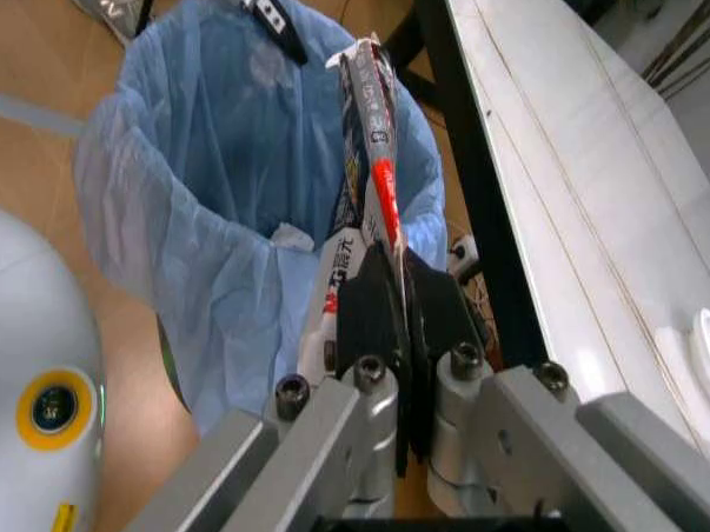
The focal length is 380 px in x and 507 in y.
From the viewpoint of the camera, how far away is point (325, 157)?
1.392ft

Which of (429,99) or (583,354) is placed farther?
(429,99)

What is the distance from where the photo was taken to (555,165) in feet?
1.243

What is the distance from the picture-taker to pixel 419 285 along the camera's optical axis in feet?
0.381

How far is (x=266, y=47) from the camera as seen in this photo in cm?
35.7

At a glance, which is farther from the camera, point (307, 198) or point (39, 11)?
point (39, 11)

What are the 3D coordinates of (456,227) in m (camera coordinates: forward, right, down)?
(1.618, 0.428, -0.121)

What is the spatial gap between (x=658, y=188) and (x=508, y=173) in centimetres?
41.0

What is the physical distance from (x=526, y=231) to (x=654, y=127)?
61.9 centimetres

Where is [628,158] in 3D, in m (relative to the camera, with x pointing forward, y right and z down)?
(0.536, 0.384, -0.114)

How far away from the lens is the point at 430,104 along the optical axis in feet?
6.134

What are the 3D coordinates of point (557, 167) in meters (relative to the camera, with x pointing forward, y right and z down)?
(0.379, 0.201, -0.073)

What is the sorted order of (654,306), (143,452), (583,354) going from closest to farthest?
(583,354) → (654,306) → (143,452)

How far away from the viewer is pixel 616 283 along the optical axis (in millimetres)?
355

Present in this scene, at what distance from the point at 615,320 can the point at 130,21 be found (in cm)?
121.3

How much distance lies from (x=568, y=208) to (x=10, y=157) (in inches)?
42.05

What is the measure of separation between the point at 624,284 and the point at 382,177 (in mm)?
336

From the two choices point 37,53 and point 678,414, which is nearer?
point 678,414

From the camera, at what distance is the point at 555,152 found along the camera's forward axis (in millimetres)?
392

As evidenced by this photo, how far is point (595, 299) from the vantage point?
0.320 metres

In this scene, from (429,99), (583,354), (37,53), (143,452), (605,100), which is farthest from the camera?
(429,99)

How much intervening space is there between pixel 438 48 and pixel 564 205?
172 millimetres

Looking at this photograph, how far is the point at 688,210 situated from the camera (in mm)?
612
